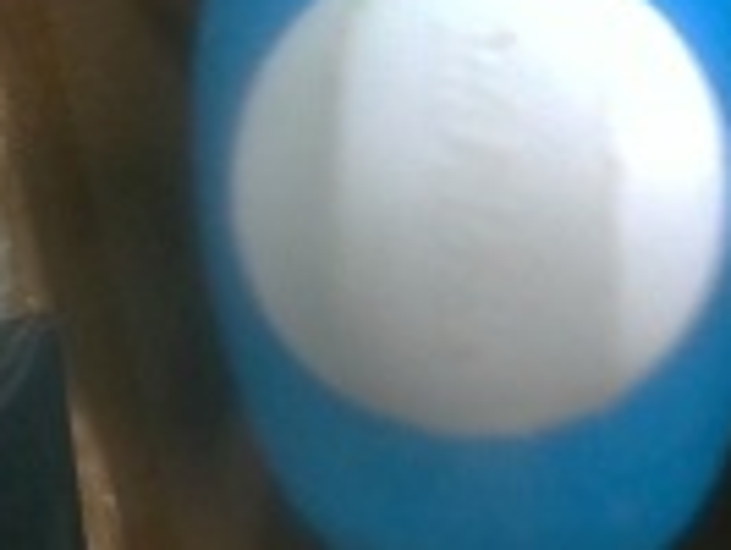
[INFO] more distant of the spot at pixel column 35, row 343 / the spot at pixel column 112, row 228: the spot at pixel column 112, row 228
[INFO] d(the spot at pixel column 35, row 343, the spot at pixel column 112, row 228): 4.8cm
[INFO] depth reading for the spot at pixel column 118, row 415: 13.4cm
